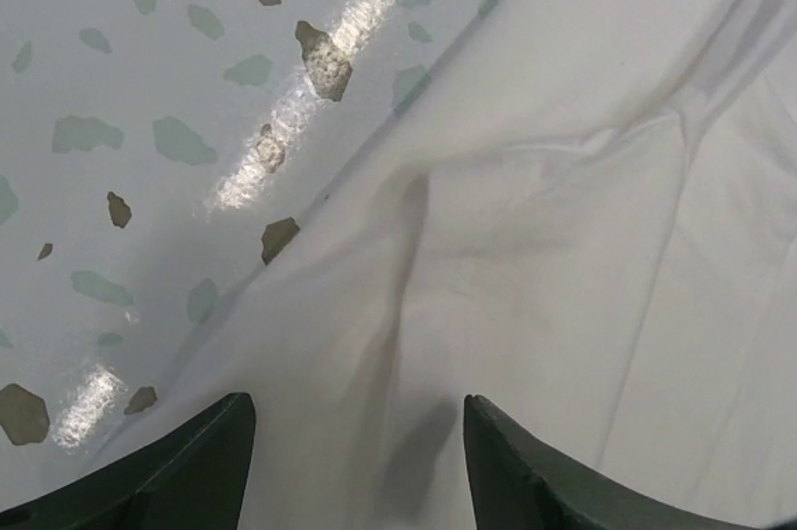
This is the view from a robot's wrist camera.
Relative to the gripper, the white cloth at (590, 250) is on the right.
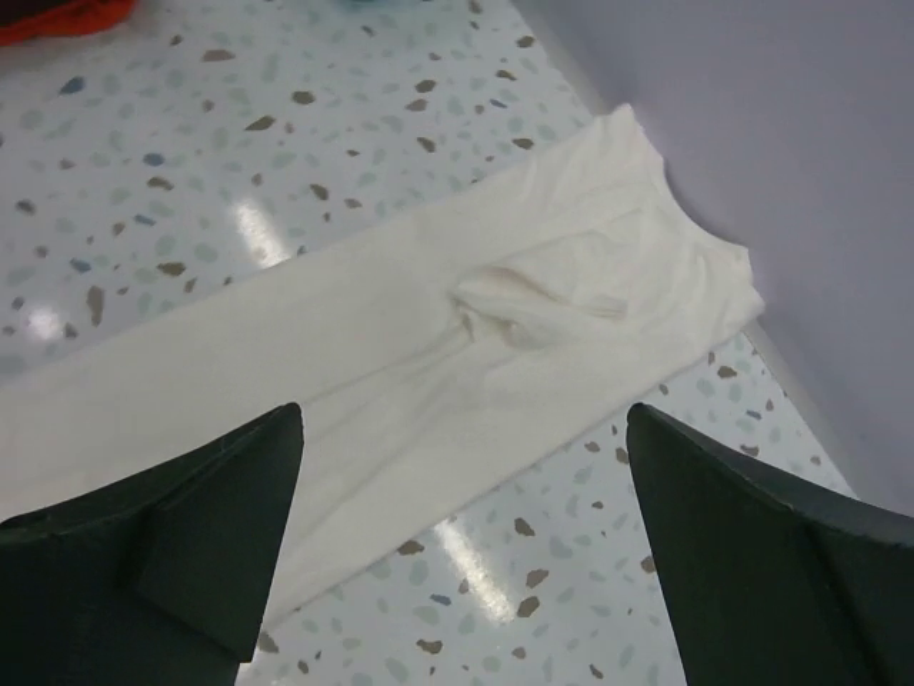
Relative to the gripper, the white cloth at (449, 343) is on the left.
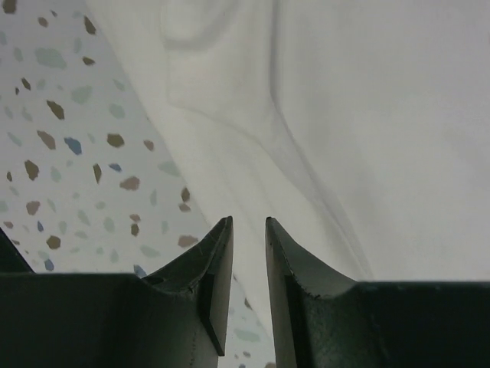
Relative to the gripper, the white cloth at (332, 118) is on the right.
